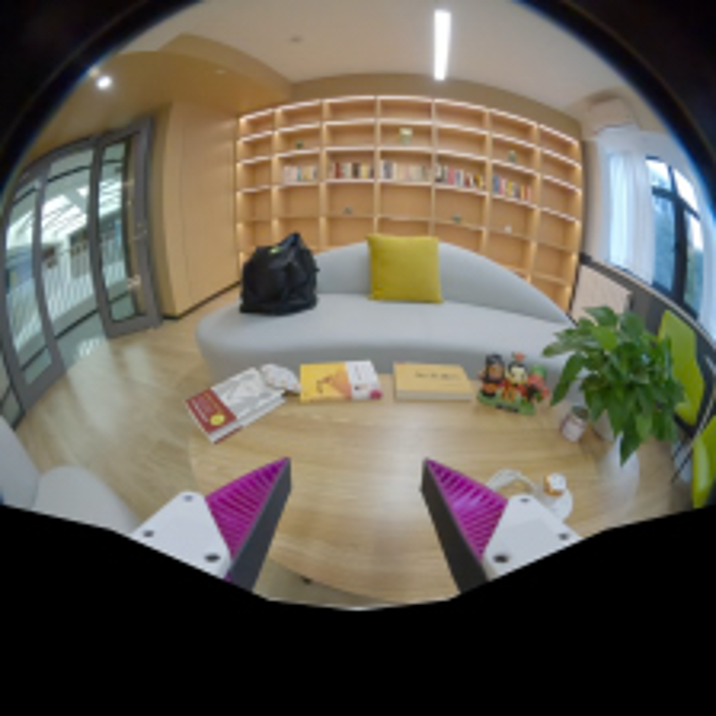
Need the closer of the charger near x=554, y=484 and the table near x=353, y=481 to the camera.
charger
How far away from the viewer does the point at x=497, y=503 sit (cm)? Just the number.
10.0
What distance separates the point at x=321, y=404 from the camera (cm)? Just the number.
65.4
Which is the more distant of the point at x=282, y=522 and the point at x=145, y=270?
point at x=145, y=270
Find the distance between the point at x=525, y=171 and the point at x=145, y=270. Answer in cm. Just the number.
364.0
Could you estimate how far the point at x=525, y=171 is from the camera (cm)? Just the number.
192.3
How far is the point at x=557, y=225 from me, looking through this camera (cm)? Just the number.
223.5
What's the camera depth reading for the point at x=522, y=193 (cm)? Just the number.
217.1
